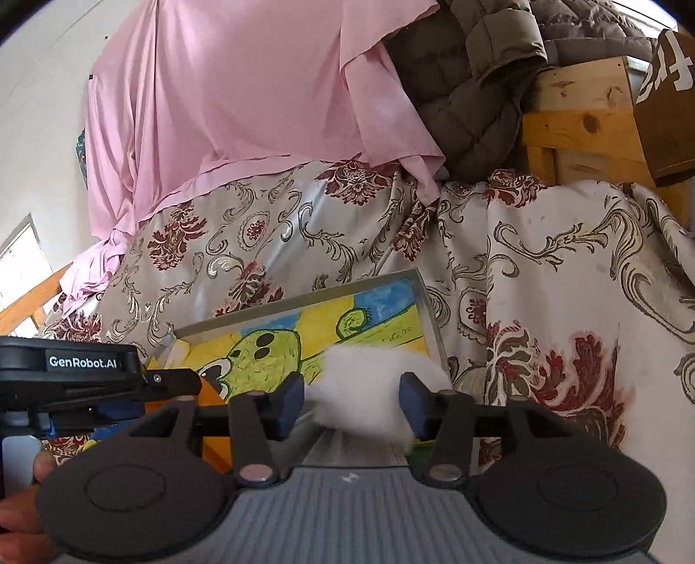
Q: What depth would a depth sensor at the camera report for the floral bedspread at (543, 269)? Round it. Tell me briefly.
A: Roughly 23 cm.
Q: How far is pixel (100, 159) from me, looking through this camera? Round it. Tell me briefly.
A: Approximately 78 cm.
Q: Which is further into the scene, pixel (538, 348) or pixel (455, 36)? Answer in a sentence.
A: Pixel (455, 36) is the farther one.
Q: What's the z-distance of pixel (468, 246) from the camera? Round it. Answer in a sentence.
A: Its depth is about 39 cm.
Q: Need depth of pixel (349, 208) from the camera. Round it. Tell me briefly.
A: Roughly 48 cm from the viewpoint.
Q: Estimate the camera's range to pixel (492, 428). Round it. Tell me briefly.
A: About 8 cm.
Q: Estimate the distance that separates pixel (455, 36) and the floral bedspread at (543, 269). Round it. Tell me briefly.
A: Roughly 47 cm in a straight line.
